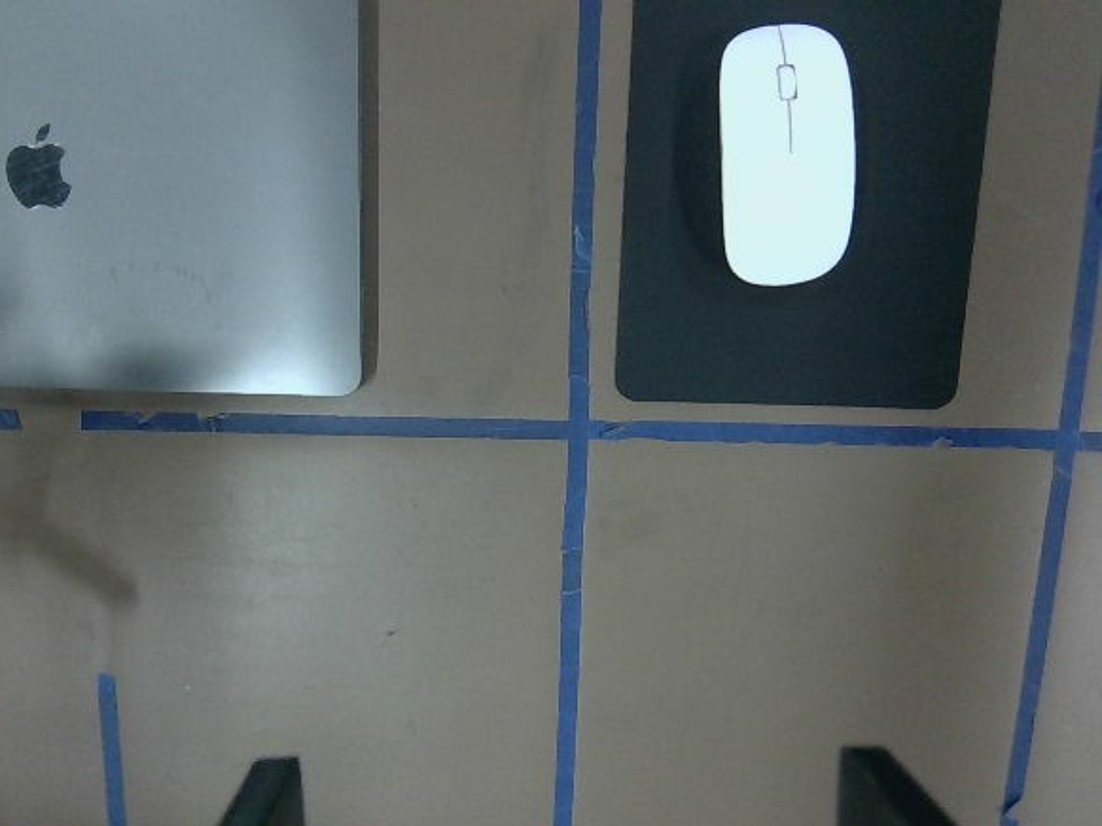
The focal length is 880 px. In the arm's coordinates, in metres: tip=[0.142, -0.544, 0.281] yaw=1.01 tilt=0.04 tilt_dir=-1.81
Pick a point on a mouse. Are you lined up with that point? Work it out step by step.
Mouse: pixel (788, 175)
Going straight down, the gripper lands at: (547, 498)
Gap right in the picture: about 0.109 m
Gap up in the picture: about 0.149 m
Picture right, in the arm's axes = (cos(yaw), sin(yaw)) = (cos(1.01), sin(1.01)) = (0.532, 0.847)
Picture up, in the arm's axes = (-sin(yaw), cos(yaw)) = (-0.847, 0.532)
Move = gap right * picture right + gap up * picture up = 0.109 * (0.532, 0.847) + 0.149 * (-0.847, 0.532) = (-0.068, 0.172) m
New position = tip + move = (0.142, -0.544) + (-0.068, 0.172) = (0.074, -0.372) m
Length of the move = sqrt((-0.068)^2 + 0.172^2) = 0.185 m
Lined up (within 0.02 m)? 0.185 >= 0.02, so no
